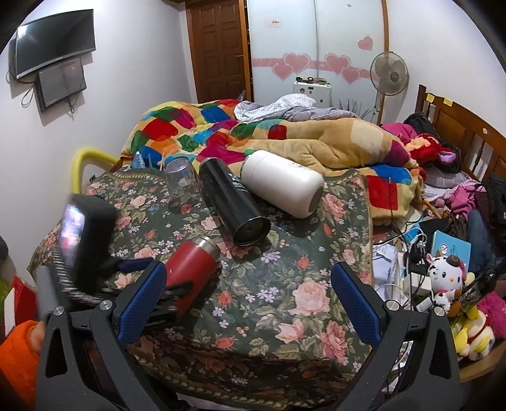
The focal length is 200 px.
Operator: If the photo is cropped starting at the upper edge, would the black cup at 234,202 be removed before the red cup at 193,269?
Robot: Yes
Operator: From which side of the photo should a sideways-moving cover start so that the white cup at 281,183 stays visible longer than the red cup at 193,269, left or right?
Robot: Left
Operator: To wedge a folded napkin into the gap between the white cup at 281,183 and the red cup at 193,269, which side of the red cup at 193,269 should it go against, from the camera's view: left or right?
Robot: Right
